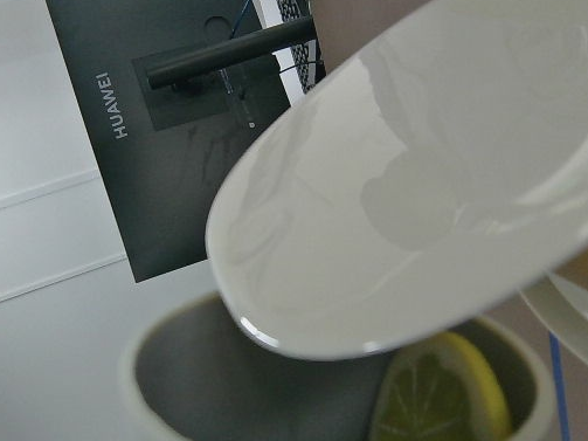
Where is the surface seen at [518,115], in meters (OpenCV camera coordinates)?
(0.044, -0.021, 0.109)

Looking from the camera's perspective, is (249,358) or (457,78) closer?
(457,78)

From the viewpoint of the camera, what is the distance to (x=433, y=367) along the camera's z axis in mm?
137

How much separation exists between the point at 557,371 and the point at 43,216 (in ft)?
8.120

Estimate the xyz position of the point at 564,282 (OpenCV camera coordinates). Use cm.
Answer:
(9.1, 2.1, 18.6)

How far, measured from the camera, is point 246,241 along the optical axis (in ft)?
0.376

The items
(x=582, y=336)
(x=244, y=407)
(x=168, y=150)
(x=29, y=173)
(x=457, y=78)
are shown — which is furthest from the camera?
(x=29, y=173)

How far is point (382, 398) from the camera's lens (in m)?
0.146

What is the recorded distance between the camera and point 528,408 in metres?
0.126

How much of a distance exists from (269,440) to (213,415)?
0.019 m

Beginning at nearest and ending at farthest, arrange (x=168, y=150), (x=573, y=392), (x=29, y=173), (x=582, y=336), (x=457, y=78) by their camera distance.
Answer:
(x=457, y=78), (x=582, y=336), (x=573, y=392), (x=168, y=150), (x=29, y=173)

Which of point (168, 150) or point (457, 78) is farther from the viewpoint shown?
point (168, 150)

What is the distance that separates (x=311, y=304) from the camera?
0.093 meters

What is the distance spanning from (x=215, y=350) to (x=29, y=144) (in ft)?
8.497

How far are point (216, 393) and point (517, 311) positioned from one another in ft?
1.318

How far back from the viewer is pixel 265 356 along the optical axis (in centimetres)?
14.9

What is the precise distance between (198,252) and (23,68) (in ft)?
6.534

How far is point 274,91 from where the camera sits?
0.867 metres

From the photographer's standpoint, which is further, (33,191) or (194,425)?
(33,191)

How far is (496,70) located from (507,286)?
0.060 meters

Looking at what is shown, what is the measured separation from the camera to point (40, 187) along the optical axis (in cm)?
246.3

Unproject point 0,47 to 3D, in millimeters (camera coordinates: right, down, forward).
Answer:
(-1286, -759, 2305)

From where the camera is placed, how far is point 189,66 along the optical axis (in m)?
0.766
